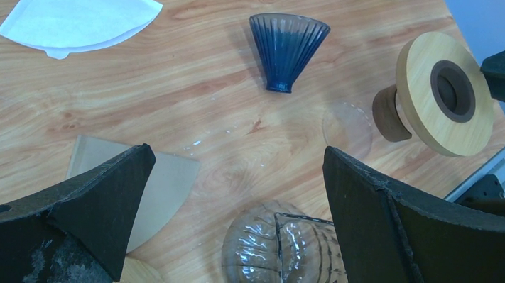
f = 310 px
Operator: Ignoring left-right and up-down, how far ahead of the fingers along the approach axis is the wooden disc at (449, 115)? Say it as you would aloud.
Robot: nine centimetres
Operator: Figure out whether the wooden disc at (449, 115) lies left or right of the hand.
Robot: right
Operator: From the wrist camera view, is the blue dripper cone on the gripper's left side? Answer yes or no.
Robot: no
